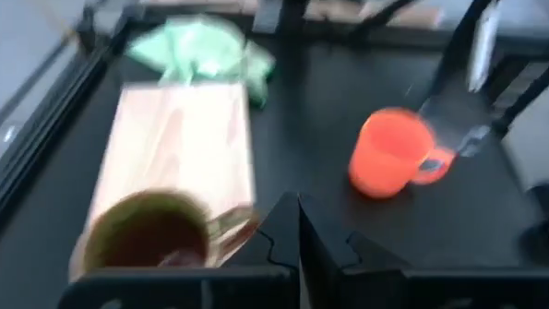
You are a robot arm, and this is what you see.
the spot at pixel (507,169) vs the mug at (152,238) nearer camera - the mug at (152,238)
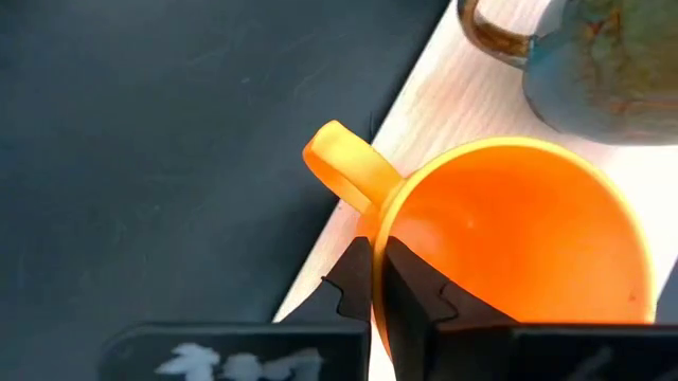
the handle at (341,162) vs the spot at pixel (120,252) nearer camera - the handle at (341,162)
